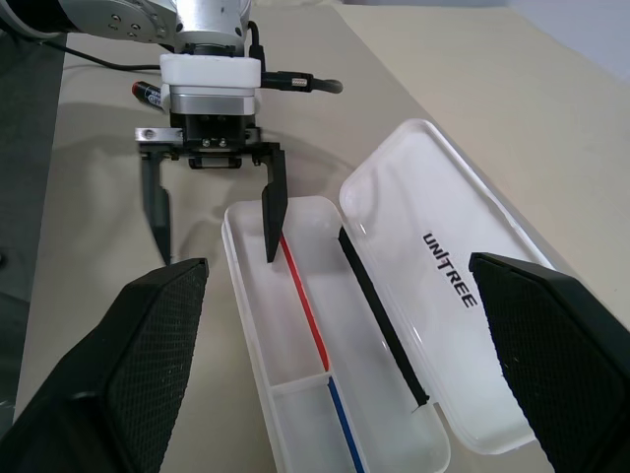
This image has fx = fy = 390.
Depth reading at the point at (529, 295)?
Estimated at 3.0 inches.

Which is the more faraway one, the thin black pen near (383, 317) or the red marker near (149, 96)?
The farther one is the red marker.

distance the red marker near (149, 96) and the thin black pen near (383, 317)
Somewhere around 11.7 inches.

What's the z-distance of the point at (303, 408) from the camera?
The point at (303, 408) sits about 8.6 inches away.

